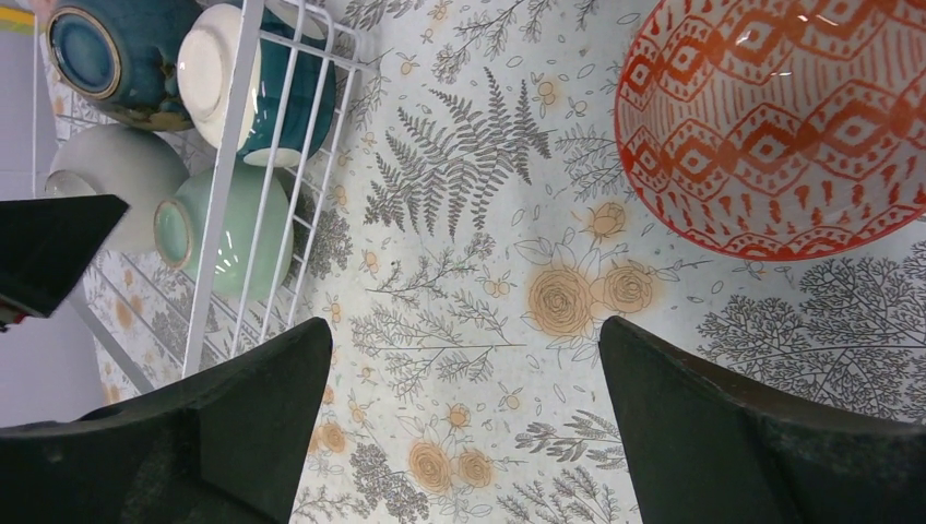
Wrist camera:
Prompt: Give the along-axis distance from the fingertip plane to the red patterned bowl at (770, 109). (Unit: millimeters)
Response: Approximately 105 millimeters.

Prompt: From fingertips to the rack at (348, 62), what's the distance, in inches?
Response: I estimate 9.1 inches.

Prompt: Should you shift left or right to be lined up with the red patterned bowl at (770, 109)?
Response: Pretty sure it's right.

